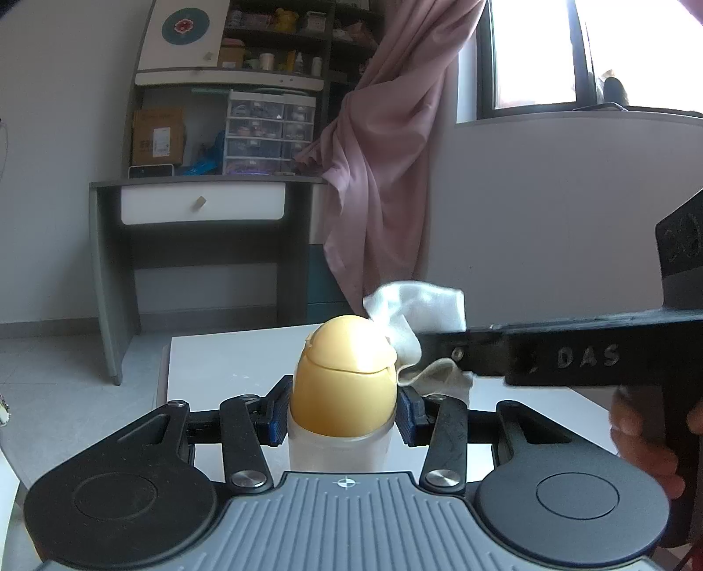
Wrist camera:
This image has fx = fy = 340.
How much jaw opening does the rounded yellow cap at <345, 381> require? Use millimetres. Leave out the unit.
35
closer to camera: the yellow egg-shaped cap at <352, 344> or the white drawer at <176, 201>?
yellow egg-shaped cap
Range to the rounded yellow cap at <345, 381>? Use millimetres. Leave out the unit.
103
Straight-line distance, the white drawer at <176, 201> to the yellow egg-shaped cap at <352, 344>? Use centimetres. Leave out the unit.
111.0
